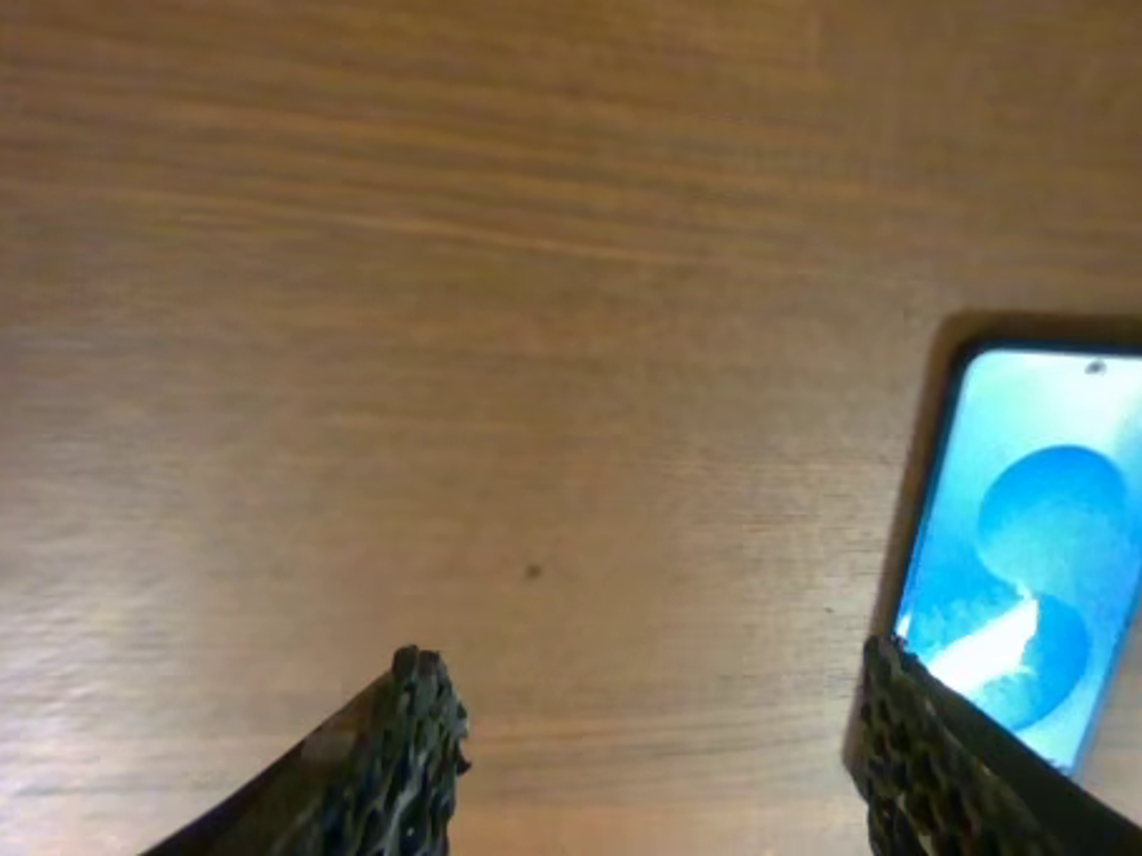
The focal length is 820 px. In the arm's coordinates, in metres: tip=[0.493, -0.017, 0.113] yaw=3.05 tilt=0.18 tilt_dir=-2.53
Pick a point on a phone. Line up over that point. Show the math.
Phone: at (1072, 425)
Going straight down, the gripper lands at: (598, 381)
Gap right in the image ≈ 0.128 m
Gap up in the image ≈ -0.013 m
Image right, in the arm's axes = (cos(yaw), sin(yaw)) = (cos(3.05), sin(3.05)) = (-0.996, 0.091)
Image up, in the arm's axes = (-sin(yaw), cos(yaw)) = (-0.091, -0.996)
Move = gap right × image right + gap up × image up = 0.128 × (-0.996, 0.091) + (-0.013) × (-0.091, -0.996) = (-0.126, 0.025) m
Target = tip + move = (0.493, -0.017) + (-0.126, 0.025) = (0.367, 0.008) m
Length of the move = √((-0.126)² + 0.025²) = 0.128 m
Lined up to begin with (within 0.02 m)? 0.128 ≥ 0.02, so no
